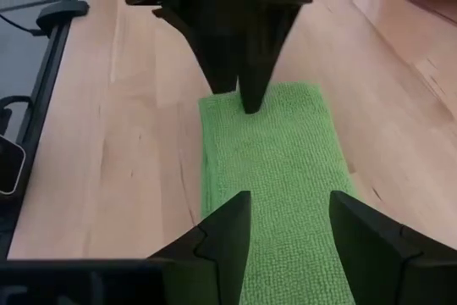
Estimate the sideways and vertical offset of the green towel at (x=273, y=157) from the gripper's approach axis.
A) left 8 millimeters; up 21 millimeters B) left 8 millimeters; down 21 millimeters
B

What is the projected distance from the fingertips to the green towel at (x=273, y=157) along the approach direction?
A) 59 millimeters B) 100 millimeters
B

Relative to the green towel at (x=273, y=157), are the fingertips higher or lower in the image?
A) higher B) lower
B

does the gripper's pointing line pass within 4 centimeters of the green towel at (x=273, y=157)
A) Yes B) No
A

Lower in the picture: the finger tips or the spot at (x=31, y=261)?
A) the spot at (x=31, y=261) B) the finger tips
A

